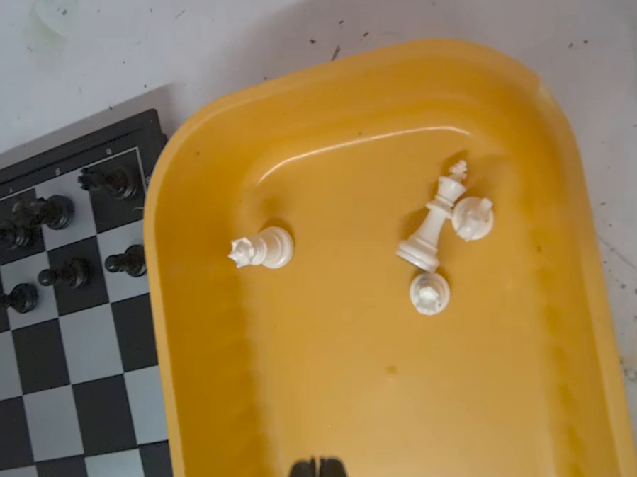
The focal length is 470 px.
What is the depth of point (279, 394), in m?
0.242
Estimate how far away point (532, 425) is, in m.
0.207
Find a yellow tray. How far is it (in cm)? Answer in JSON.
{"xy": [468, 407], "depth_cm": 21.6}
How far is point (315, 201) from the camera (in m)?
0.238
